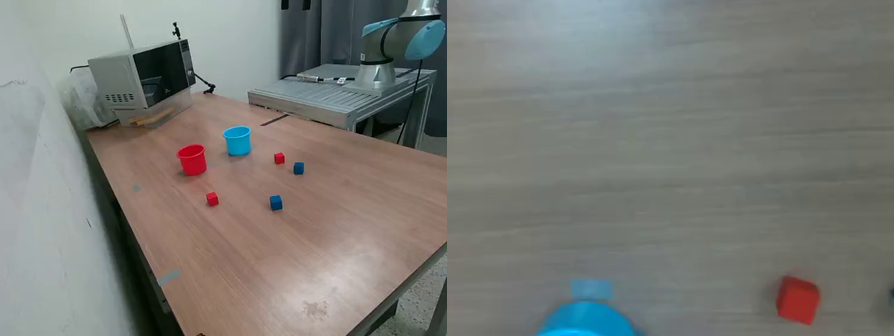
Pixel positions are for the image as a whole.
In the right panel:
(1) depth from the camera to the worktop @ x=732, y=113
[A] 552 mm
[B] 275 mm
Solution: A
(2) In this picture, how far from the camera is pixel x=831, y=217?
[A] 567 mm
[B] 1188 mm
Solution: A
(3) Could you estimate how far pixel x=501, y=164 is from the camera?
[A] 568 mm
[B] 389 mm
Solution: A
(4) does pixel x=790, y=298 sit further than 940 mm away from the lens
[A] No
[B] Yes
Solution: A
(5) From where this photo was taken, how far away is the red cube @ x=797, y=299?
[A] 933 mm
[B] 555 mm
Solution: B
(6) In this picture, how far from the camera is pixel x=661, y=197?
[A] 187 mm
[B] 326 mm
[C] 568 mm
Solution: C
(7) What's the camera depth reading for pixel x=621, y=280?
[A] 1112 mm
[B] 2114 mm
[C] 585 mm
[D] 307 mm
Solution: C
